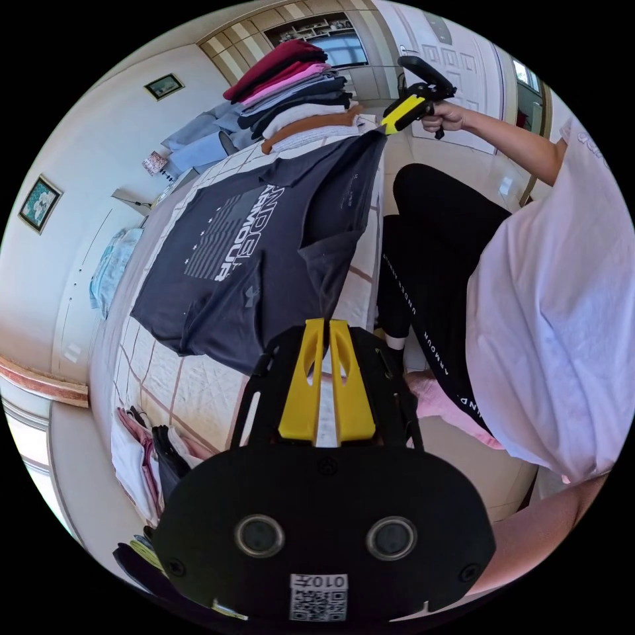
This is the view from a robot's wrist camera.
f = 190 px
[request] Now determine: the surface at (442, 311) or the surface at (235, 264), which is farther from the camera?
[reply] The surface at (235, 264) lies farther out.
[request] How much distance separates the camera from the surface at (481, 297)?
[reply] Roughly 0.206 m from the viewpoint.
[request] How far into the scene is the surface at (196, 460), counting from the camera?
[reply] The camera is 0.222 m from the surface at (196, 460).
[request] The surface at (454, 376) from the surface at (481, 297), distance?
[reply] 0.137 m
